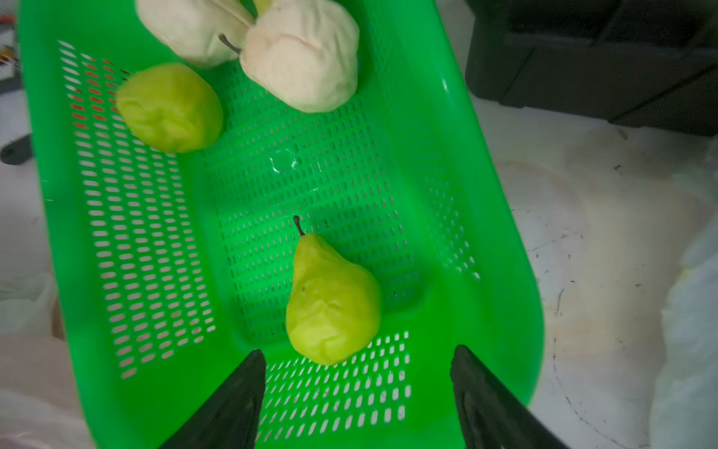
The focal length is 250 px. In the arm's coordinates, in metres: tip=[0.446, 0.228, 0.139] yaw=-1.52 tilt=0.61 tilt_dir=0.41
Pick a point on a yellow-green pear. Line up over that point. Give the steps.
Yellow-green pear: pixel (335, 300)
Where the gripper would land: (383, 313)
Error right in the picture ≈ -0.026 m
Error up in the picture ≈ 0.011 m
Picture right, in the arm's axes = (cos(yaw), sin(yaw)) = (cos(-1.52), sin(-1.52)) = (0.051, -0.999)
Picture up, in the arm's axes = (-sin(yaw), cos(yaw)) = (0.999, 0.051)
Move = error right × picture right + error up × picture up = -0.026 × (0.051, -0.999) + 0.011 × (0.999, 0.051) = (0.010, 0.027) m
New position = tip + move = (0.446, 0.228) + (0.010, 0.027) = (0.456, 0.255) m
Length of the move = √(0.010² + 0.027²) = 0.029 m
Lined up to begin with (within 0.02 m)? 0.029 ≥ 0.02, so no
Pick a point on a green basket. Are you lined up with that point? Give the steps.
Green basket: pixel (173, 236)
Where the gripper would land: (383, 313)
Error right in the picture ≈ -0.185 m
Error up in the picture ≈ 0.049 m
Picture right, in the arm's axes = (cos(yaw), sin(yaw)) = (cos(-1.52), sin(-1.52)) = (0.051, -0.999)
Picture up, in the arm's axes = (-sin(yaw), cos(yaw)) = (0.999, 0.051)
Move = error right × picture right + error up × picture up = -0.185 × (0.051, -0.999) + 0.049 × (0.999, 0.051) = (0.040, 0.187) m
New position = tip + move = (0.446, 0.228) + (0.040, 0.187) = (0.486, 0.415) m
Length of the move = √(0.040² + 0.187²) = 0.191 m
Lined up (within 0.02 m)? 0.191 ≥ 0.02, so no
